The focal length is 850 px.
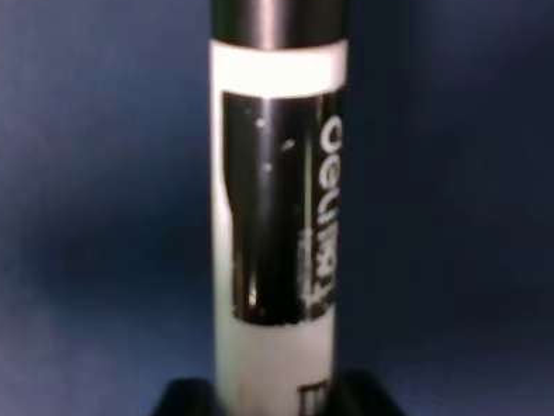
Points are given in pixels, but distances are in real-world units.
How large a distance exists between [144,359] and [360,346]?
0.04 metres

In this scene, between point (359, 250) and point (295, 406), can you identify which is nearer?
point (295, 406)

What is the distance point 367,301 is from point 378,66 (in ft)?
0.13

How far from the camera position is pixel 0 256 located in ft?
0.46

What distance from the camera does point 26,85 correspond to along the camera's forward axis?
0.441ft

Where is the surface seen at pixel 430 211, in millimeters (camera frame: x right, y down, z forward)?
(26, 1, 149)

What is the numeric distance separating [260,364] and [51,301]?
5.4cm

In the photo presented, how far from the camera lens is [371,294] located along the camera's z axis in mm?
152

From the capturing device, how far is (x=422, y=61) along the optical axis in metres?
0.14

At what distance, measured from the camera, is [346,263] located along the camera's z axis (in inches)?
5.87

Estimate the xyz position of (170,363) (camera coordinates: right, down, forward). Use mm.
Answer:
(-19, 27, 150)

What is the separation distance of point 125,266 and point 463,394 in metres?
0.07

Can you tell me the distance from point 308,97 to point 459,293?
0.237ft

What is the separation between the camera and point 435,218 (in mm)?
149

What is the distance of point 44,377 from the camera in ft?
0.48

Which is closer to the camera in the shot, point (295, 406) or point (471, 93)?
point (295, 406)

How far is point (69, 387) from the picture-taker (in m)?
0.15

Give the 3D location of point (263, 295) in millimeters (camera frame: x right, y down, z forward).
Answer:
(-2, 10, 101)

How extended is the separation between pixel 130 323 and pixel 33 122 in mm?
38

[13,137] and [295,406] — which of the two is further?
[13,137]

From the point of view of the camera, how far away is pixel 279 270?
100mm
